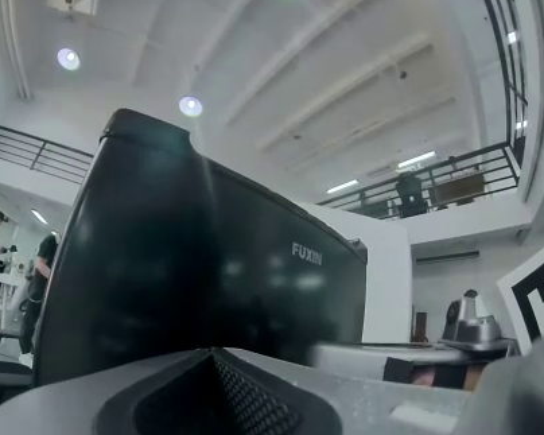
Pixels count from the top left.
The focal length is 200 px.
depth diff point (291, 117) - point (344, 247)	5.6 metres
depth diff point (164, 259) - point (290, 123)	-5.7 metres
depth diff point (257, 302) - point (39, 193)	-2.2 metres
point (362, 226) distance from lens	2.4 metres
